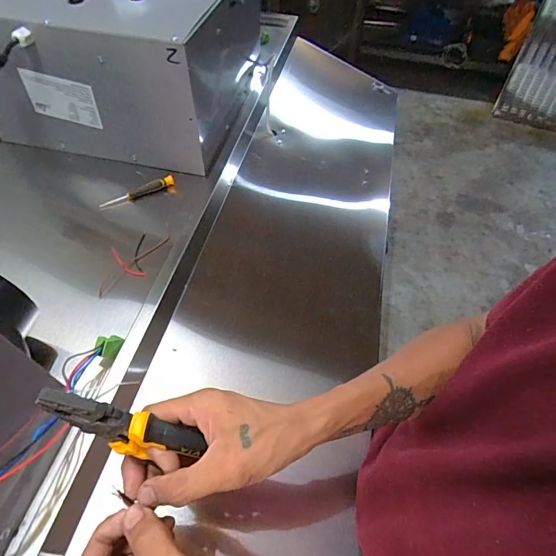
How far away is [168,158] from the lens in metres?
0.676

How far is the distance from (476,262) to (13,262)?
1.988m

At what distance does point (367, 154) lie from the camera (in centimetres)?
236.1

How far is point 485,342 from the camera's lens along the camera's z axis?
310mm

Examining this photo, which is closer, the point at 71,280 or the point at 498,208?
the point at 71,280

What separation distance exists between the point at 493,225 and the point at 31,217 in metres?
2.196

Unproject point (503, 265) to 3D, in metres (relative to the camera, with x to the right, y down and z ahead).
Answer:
(1.172, -0.067, 1.948)

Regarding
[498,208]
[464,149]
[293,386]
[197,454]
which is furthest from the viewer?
[464,149]

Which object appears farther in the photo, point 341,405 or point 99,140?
point 99,140

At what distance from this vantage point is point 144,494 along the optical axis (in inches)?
10.36

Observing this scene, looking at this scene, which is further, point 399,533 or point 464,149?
point 464,149

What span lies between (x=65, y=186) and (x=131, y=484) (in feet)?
2.307

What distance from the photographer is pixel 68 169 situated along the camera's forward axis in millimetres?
749

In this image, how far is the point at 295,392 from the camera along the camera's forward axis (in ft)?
1.835

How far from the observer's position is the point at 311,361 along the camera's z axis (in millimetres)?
597

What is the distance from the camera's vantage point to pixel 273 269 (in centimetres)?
67.7

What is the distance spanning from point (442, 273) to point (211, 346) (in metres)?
1.662

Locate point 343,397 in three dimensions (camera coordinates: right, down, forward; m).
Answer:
(0.057, 0.104, 0.327)

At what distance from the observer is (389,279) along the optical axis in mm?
1831

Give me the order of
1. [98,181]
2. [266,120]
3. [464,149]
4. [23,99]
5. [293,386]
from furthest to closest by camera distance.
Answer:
[464,149]
[266,120]
[98,181]
[23,99]
[293,386]

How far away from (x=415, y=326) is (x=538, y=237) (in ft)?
3.251

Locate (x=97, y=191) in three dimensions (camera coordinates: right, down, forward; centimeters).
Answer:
(-37.5, -18.0, 77.7)

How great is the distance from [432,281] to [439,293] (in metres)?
0.084
